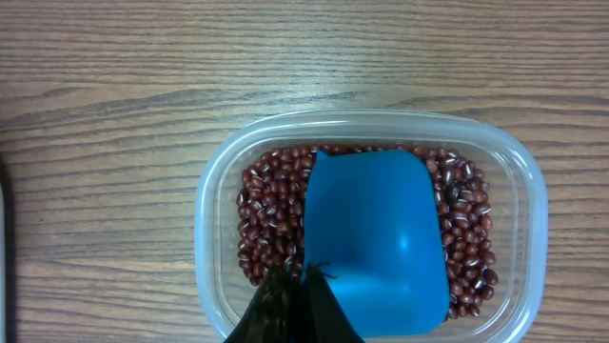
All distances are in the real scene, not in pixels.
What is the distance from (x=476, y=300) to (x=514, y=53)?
0.160 m

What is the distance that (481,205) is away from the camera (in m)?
0.163

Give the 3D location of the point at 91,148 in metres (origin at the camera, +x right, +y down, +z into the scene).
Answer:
(-0.144, -0.015, 0.209)

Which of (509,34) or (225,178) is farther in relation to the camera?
(509,34)

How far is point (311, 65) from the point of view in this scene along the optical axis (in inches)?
8.07

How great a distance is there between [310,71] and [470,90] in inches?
4.24

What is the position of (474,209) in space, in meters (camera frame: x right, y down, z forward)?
(0.092, 0.021, 0.164)

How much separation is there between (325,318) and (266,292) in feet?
0.057

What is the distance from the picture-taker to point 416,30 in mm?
203

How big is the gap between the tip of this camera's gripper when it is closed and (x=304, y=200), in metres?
0.072

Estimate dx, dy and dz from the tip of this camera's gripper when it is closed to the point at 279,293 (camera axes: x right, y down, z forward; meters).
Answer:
(-0.005, -0.006, -0.022)

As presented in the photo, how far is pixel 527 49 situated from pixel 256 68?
0.181 m

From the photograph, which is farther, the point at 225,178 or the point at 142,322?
the point at 142,322

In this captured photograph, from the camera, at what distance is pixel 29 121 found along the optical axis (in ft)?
0.683

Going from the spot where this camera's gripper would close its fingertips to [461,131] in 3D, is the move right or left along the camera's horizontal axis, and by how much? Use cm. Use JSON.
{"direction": "right", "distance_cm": 7.3}

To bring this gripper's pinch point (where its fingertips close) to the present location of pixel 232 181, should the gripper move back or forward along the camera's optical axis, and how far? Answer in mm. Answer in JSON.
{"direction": "forward", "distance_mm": 66}

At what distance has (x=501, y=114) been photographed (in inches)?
8.12

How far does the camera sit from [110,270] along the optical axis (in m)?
0.215

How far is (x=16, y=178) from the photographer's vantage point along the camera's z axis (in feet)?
0.691

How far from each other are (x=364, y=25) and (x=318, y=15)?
31mm

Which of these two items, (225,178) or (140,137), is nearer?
(225,178)

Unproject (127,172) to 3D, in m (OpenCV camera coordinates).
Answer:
(-0.119, 0.002, 0.210)

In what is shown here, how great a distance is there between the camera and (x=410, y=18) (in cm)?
20.3

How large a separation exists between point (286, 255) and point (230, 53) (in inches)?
5.32

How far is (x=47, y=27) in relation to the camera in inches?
8.05
